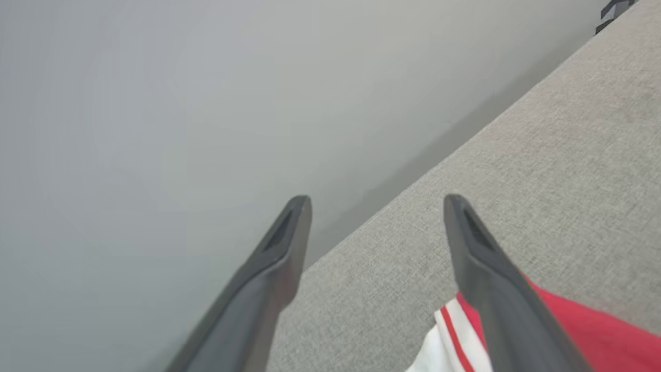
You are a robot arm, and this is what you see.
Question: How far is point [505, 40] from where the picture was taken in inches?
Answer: 18.9 inches

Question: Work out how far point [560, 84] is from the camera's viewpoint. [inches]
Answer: 10.9 inches

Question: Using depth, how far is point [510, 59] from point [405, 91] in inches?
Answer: 8.4 inches

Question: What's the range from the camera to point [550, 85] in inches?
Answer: 11.2 inches

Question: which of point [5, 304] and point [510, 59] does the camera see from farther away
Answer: point [510, 59]

